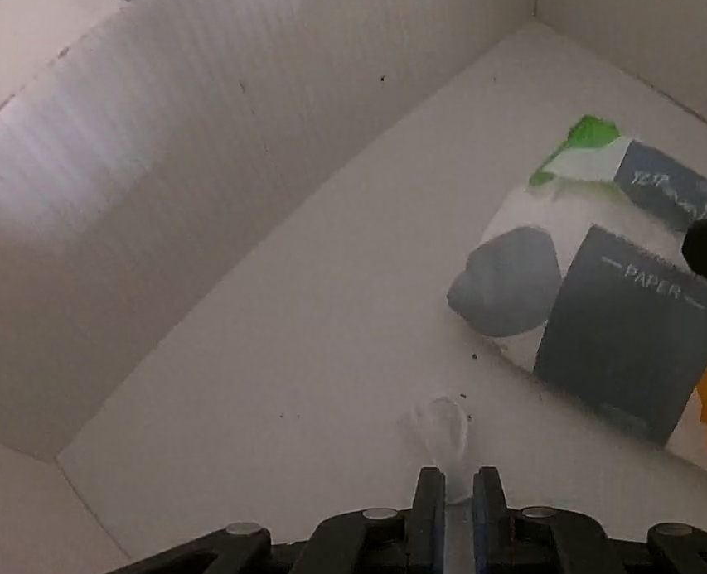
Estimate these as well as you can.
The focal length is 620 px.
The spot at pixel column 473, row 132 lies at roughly 0.240m from the camera.
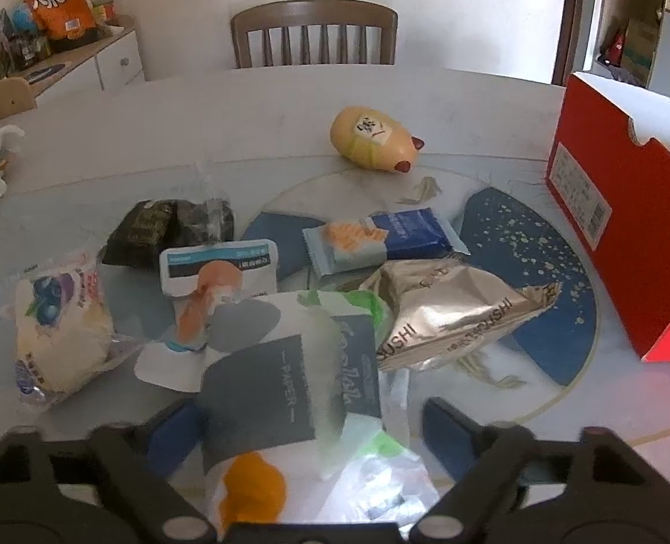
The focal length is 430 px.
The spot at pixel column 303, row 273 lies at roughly 0.268m from the camera.
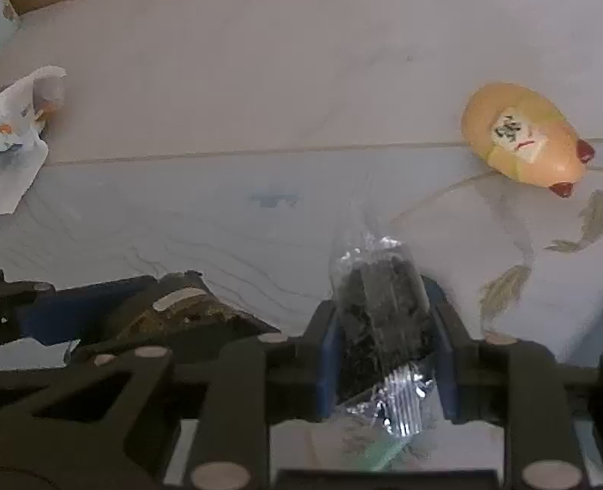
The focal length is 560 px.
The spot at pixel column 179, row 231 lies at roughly 0.364m from the camera.
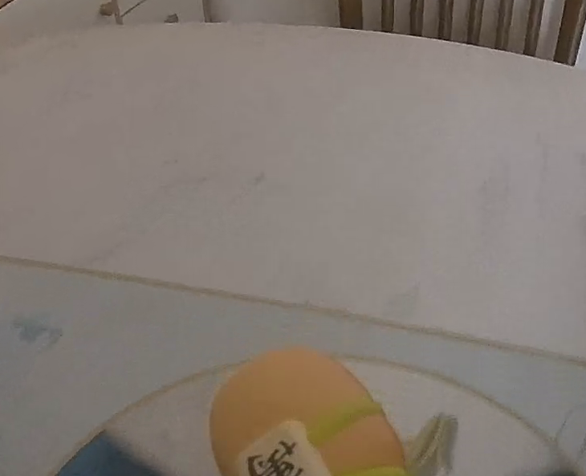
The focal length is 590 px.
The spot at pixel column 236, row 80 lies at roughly 0.438m from the camera.
